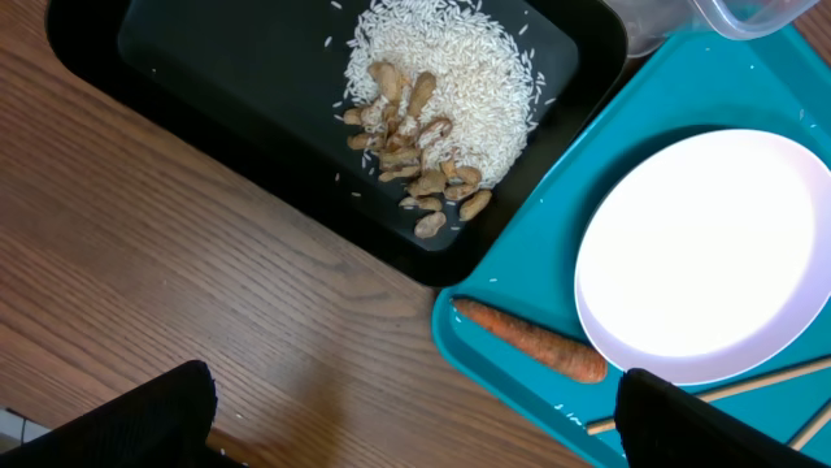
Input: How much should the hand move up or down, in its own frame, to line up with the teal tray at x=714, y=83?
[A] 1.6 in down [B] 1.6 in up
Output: [B] 1.6 in up
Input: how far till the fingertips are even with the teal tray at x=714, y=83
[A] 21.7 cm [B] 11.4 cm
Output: [A] 21.7 cm
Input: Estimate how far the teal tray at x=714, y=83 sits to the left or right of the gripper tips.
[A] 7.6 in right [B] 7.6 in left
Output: [A] 7.6 in right
